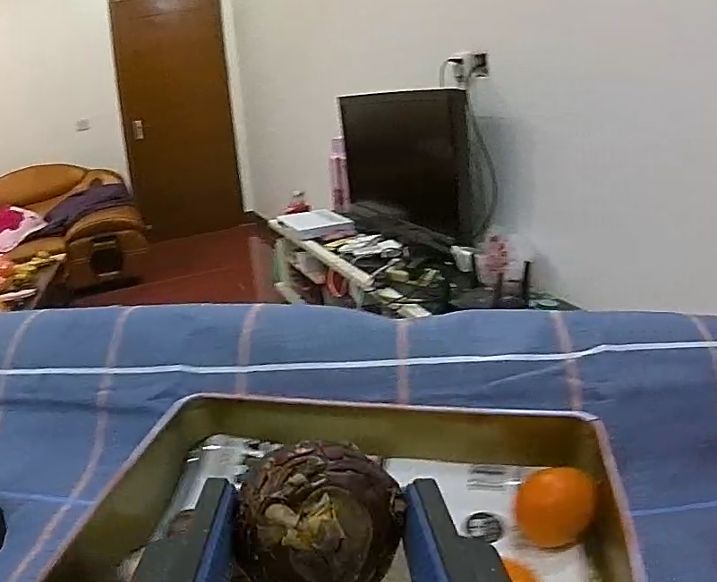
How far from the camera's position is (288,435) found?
26.7 cm

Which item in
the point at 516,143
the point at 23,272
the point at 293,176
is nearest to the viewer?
the point at 516,143

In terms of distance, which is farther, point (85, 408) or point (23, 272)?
point (23, 272)

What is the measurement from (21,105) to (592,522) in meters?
4.527

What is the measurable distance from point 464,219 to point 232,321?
130.2cm

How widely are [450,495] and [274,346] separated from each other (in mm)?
129

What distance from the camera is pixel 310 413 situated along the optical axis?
0.258 m

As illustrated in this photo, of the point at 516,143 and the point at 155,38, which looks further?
the point at 155,38

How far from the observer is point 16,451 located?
0.289 metres

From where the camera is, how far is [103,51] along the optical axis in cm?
370.3

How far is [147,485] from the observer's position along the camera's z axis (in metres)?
0.223

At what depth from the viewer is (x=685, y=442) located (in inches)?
9.69

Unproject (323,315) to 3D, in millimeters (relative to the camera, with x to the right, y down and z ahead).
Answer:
(-20, 14, 321)

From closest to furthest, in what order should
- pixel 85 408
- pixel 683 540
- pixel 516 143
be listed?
pixel 683 540, pixel 85 408, pixel 516 143

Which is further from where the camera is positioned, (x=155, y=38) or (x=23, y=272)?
(x=155, y=38)

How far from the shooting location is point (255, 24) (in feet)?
11.541

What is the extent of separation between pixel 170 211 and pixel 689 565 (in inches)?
176.27

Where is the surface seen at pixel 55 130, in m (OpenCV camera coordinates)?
(-2.303, -1.317, 3.684)

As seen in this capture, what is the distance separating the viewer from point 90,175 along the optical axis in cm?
359.5

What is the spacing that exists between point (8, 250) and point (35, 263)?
1020mm

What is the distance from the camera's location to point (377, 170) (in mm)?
1940

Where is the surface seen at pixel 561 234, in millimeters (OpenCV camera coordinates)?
(533, -156, 1375)

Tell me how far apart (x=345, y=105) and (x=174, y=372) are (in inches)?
74.81
